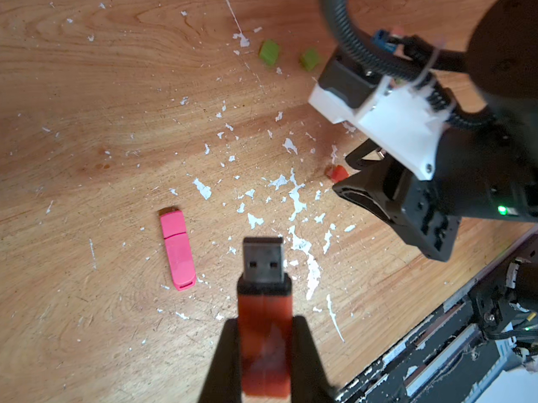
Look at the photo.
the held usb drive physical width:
15 millimetres
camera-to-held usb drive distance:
81 millimetres
